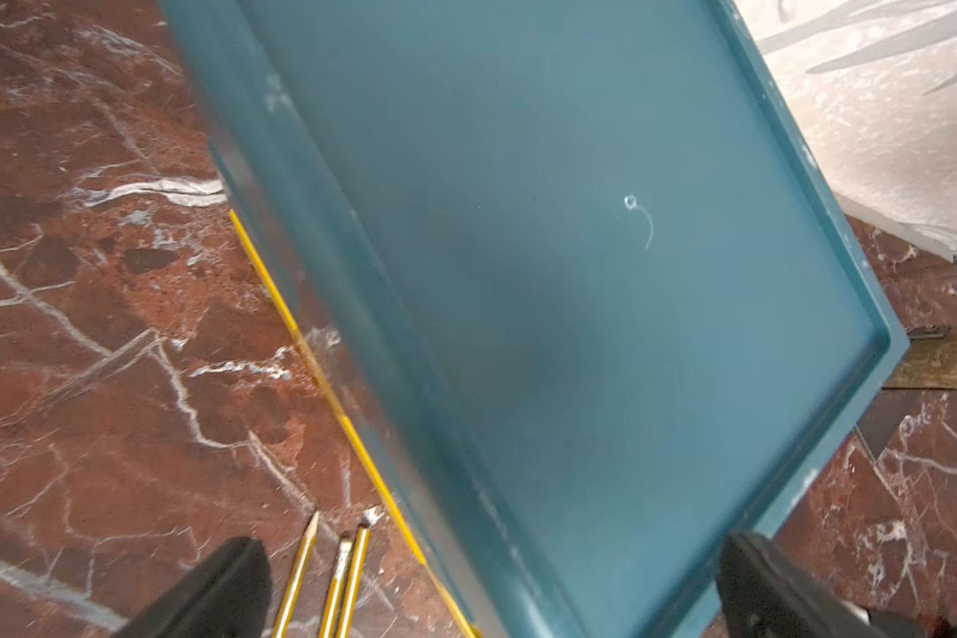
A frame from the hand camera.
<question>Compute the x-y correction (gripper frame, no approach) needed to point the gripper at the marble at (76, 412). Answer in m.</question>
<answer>Aligning the claw with the marble at (76, 412) in gripper coordinates takes 0.231 m to the left and 0.085 m down.</answer>
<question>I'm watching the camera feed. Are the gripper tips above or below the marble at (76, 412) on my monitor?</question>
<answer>In the picture, the gripper tips are below the marble at (76, 412).</answer>
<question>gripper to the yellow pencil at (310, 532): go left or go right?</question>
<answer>Left, judging by the image.</answer>
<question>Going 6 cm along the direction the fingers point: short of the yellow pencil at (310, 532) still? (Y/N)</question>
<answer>Y</answer>
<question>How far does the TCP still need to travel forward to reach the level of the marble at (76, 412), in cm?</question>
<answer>Estimated 14.3 cm.</answer>
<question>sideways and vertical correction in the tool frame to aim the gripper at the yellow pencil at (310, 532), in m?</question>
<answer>It's 0.113 m to the left and 0.169 m down.</answer>
